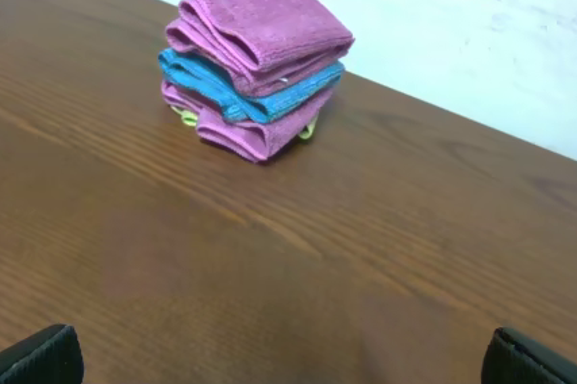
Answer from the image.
How far are the tips of the gripper jaws from the cloth at column 189, row 70? Tell me briefly. I estimate 12.4 inches.
